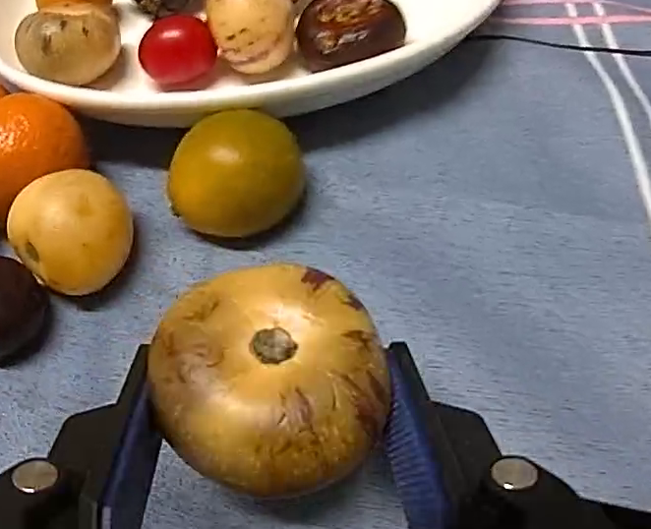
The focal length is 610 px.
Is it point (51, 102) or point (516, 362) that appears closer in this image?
point (516, 362)

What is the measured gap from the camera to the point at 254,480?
0.321 ft

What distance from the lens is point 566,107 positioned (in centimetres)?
20.9

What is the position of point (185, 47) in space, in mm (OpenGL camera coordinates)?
(-50, 78, -205)

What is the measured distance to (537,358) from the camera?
155 mm

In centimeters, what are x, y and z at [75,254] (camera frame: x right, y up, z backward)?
(-6.9, 0.2, -15.8)

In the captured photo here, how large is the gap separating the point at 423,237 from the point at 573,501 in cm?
11.5

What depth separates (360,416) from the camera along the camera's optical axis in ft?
0.33

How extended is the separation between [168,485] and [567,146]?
166 millimetres

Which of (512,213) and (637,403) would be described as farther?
(512,213)

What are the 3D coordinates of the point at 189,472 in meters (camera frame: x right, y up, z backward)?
(-0.033, -0.053, -0.143)

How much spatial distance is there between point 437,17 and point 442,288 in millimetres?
133

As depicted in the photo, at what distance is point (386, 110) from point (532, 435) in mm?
126

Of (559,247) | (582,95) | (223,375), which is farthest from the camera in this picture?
(582,95)

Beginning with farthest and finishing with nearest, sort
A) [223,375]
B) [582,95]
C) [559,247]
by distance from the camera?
[582,95] > [559,247] > [223,375]

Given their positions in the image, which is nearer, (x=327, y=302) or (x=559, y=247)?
(x=327, y=302)

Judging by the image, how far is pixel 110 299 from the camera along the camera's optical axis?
17.5 centimetres

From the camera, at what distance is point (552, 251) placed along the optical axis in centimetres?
17.4

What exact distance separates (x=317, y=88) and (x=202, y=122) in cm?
3.7

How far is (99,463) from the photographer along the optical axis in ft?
0.27

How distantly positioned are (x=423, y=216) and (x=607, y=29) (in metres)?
0.14

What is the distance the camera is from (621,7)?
0.24 meters

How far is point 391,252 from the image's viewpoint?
0.18 metres
